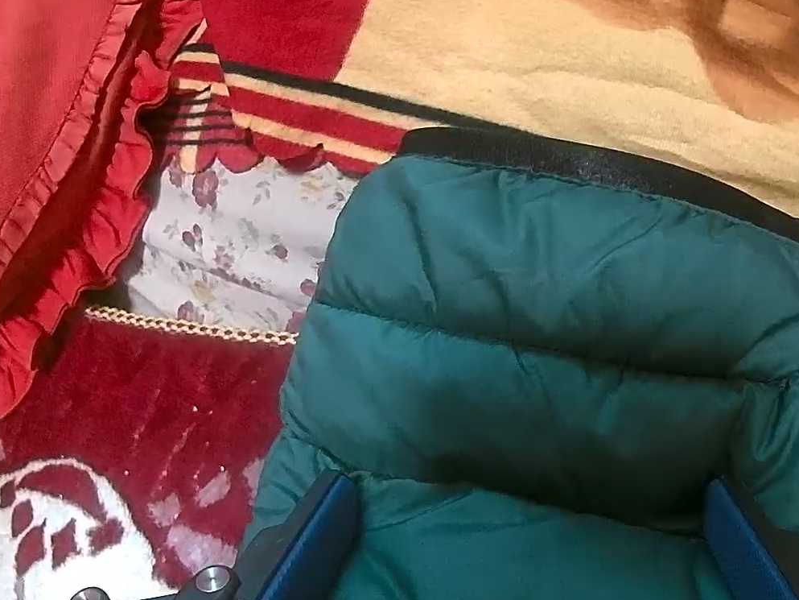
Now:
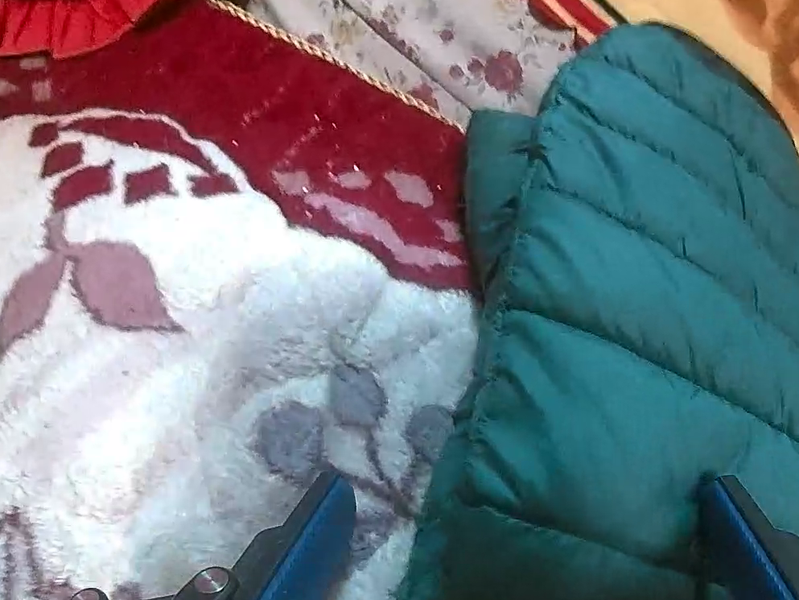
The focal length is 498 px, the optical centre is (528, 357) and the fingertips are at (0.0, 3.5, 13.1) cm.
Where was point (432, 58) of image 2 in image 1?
[279, 284]
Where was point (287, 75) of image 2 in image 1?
[160, 370]
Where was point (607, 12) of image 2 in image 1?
[420, 115]
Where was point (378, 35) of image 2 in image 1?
[227, 281]
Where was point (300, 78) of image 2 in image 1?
[170, 369]
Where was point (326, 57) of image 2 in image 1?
[194, 329]
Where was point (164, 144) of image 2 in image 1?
[76, 493]
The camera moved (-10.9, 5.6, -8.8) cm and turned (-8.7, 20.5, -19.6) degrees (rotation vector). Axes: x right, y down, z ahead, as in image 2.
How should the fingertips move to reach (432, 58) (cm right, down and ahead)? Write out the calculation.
Match in image 1: (279, 284)
Lens distortion: large, but it mostly cancels out here
Corrected for the turn = (279, 284) rotated by (8.7, -20.5, 19.6) degrees = (47, 21)
Shift in x = 47 - 432 = -385 px
Pixels from centre = 47 - 528 = -481 px
Depth = (focal length × move right - pixels from centre × move ahead) / shift = (498 × (-10.9) - (-481) × (-8.8)) / (-385) = (-5428.2 - 4232.8) / (-385) = -9661 / (-385) = 25.1 cm
Right of the camera ≈ -5.6 cm
Down from the camera ≈ -17.6 cm
Offset = (right, down, depth) - fingertips = (-5.6, -17.6, 25.1) - (0.0, 3.5, 13.1) = (-5.6, -21.1, 12.0) cm
Between the fingers? no
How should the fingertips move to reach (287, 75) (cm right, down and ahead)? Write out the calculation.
Match in image 1: (160, 370)
Lens distortion: too large to triangulate
Depth by eye ≈ 21.0 cm
Right of the camera ≈ -12.7 cm
Down from the camera ≈ -15.0 cm
Offset = (right, down, depth) - fingertips = (-12.7, -15.0, 21.0) - (0.0, 3.5, 13.1) = (-12.7, -18.5, 7.9) cm
Between the fingers? no
